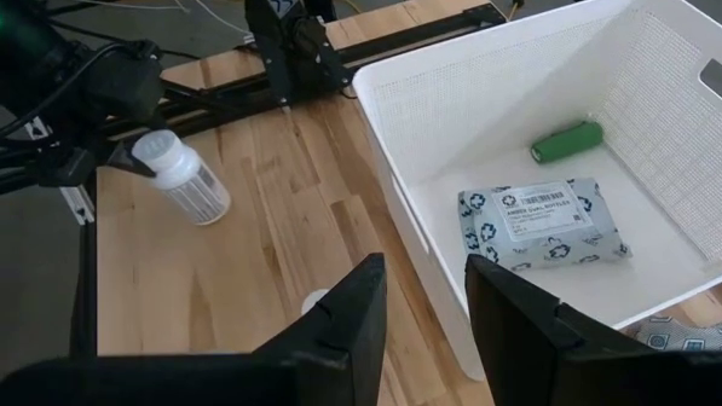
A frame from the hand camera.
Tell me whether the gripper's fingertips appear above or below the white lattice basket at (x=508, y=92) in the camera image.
below
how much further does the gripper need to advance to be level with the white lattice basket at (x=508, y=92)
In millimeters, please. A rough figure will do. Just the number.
399
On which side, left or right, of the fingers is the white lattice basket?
right
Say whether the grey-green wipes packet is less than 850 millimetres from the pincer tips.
yes
